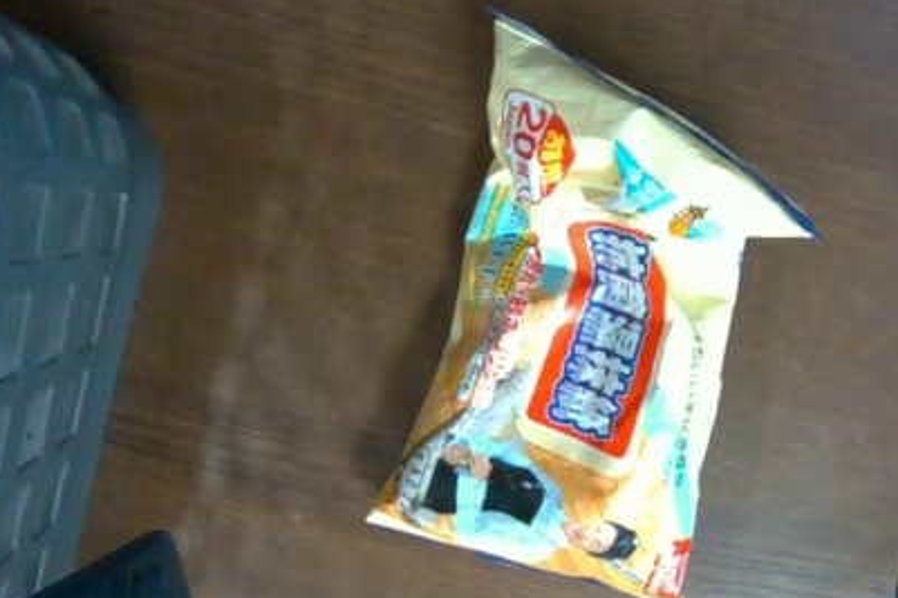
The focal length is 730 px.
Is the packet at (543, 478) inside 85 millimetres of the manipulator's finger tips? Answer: no
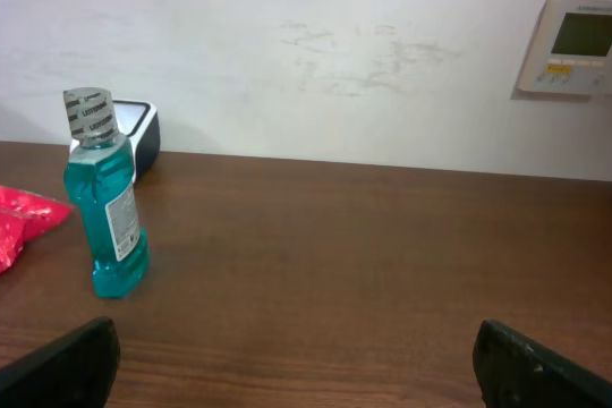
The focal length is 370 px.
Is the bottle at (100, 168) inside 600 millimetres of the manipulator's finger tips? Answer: yes
